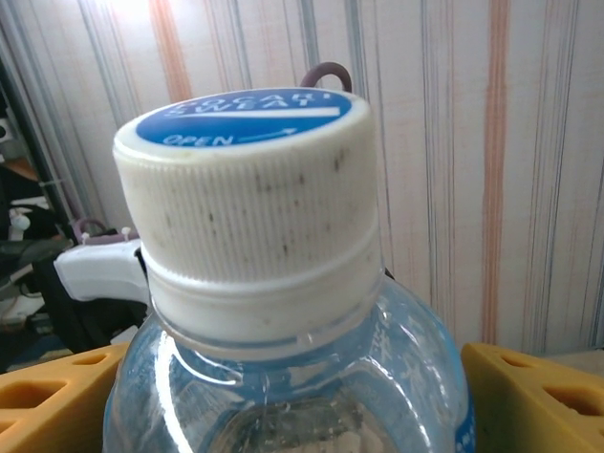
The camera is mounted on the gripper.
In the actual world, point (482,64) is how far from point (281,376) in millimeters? The distance is about 688 millimetres.
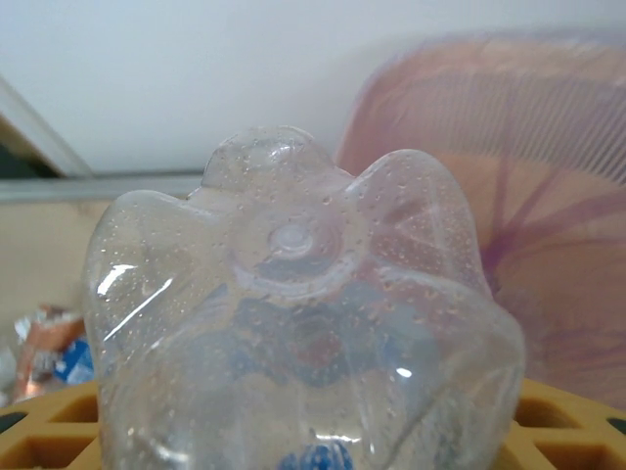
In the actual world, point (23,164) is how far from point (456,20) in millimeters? The distance is about 793 millimetres.
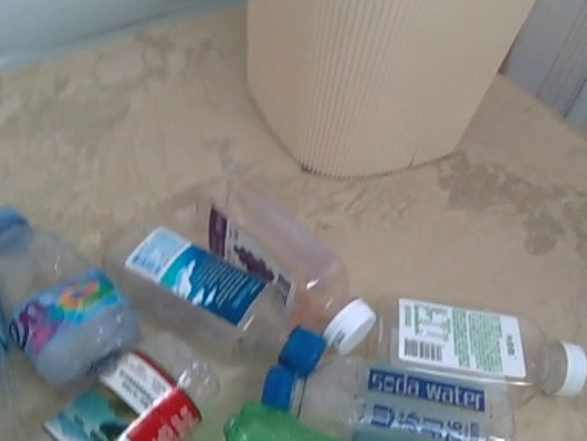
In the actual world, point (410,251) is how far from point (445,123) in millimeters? The distance is about 130 millimetres.
